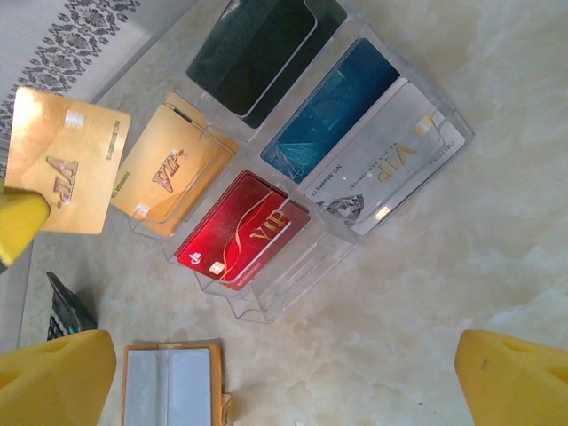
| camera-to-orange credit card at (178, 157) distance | 9.2 inches. |
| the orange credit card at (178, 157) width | 2.1 inches. |
